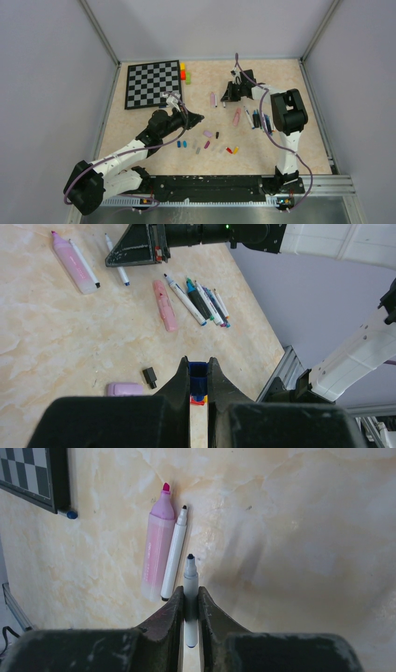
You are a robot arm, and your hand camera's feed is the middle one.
**Tell me if the black cap located at (x=150, y=377) is beyond 10 centimeters from the camera.**
Yes.

**Is the lilac cap located at (x=123, y=388) nearer than 10 centimeters to the camera or not?**
No.

**What's the camera depth reading for the blue pen cap located at (x=198, y=379) (cm)?**
12.2 centimeters.

**Let me check the distance from the blue pen cap located at (x=198, y=379) to the black cap located at (x=150, y=377). I need it in cm.**
21.1 centimeters.

**Estimate the distance between the camera and point (x=78, y=358). I need it in cm.**
26.6 centimeters.

